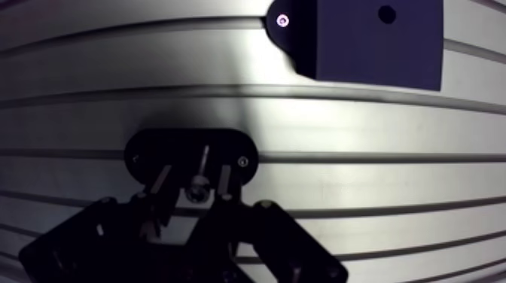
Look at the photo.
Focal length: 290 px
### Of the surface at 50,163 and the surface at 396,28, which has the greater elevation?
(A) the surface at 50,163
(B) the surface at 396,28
B

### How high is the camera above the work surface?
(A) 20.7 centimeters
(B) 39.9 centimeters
A

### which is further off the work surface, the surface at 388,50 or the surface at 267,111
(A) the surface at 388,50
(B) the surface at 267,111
A

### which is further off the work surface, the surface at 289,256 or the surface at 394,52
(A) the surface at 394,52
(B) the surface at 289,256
B

